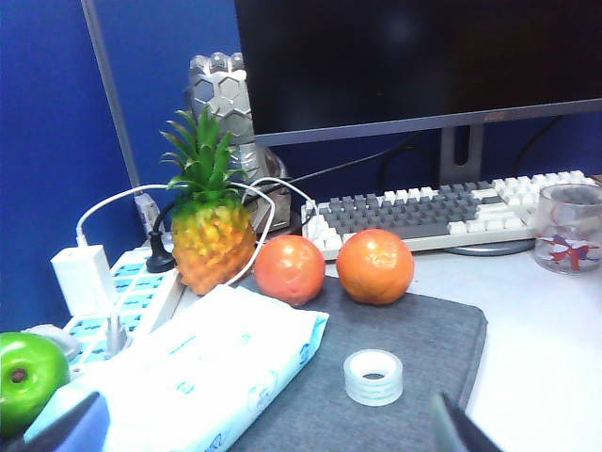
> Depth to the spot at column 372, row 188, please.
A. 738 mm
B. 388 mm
A
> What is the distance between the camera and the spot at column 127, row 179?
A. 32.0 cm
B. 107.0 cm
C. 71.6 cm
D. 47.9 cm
C
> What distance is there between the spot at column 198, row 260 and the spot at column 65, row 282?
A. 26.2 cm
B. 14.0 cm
B
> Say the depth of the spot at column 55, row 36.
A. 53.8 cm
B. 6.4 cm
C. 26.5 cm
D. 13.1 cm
A
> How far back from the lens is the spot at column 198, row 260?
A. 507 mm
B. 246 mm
A
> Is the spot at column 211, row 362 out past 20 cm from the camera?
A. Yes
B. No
A
